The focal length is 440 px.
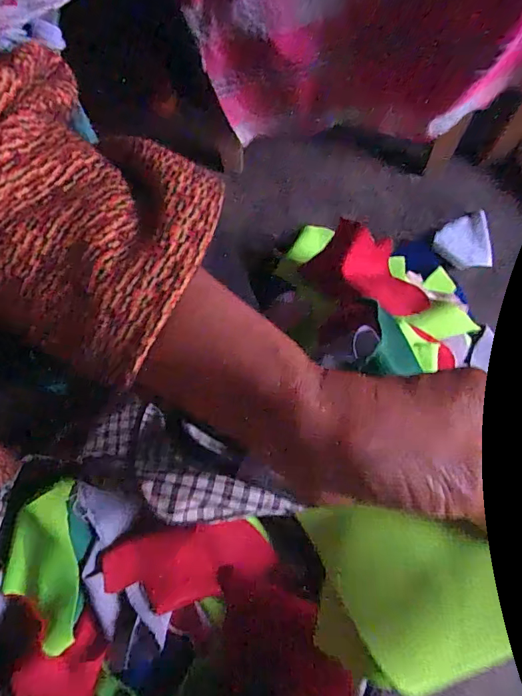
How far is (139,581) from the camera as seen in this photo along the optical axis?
1.567ft

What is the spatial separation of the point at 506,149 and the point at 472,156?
4.9 cm

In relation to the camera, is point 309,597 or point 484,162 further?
point 484,162

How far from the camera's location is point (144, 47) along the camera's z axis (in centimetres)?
54.9

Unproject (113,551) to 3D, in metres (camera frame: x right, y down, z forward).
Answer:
(-0.164, 0.227, 0.485)

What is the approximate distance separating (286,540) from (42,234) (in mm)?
423

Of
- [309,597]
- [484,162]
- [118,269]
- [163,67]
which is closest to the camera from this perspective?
[118,269]

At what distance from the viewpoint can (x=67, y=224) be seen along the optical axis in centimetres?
17.5

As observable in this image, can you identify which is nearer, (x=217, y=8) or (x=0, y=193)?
(x=0, y=193)

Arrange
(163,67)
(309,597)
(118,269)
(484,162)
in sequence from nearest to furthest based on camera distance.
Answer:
(118,269) → (309,597) → (163,67) → (484,162)

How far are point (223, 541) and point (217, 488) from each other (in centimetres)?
9.4

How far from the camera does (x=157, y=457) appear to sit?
516 millimetres

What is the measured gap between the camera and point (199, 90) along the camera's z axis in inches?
23.44

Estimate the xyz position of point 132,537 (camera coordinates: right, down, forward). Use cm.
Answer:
(-14.5, 21.5, 49.2)

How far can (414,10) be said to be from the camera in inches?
17.19

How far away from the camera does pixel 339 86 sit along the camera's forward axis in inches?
21.77

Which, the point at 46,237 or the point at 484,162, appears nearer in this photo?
the point at 46,237

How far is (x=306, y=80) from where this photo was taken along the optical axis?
1.832ft

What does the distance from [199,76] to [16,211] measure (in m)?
0.503

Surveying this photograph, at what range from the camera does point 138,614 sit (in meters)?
0.463

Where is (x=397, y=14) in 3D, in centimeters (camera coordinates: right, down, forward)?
(14.1, -34.5, 45.0)

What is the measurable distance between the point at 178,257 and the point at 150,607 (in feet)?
1.429

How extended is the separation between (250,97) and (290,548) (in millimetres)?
577
